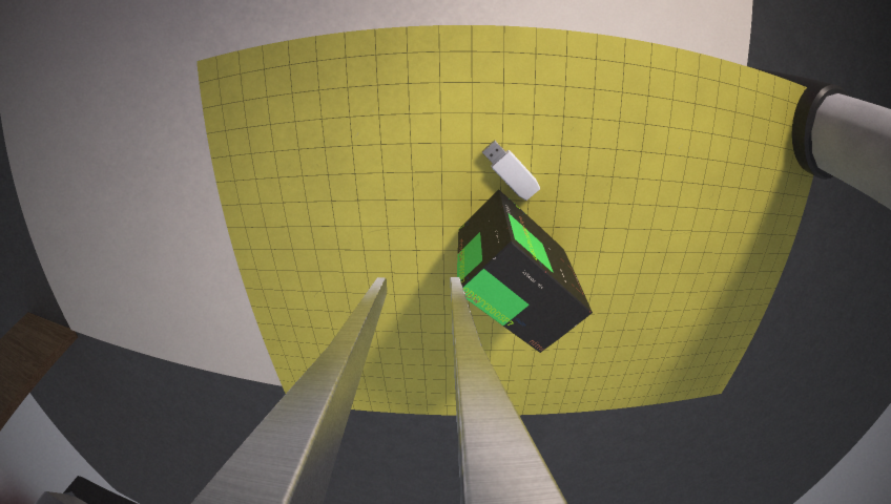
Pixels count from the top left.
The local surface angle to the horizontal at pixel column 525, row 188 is 2 degrees.
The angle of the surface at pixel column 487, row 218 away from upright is 0 degrees.
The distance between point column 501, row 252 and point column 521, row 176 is 8.1 cm.
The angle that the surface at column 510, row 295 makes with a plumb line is 90 degrees.
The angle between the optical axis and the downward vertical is 29 degrees.
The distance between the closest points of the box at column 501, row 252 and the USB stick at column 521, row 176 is 0.7 cm.
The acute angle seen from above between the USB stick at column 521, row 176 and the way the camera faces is 50 degrees.
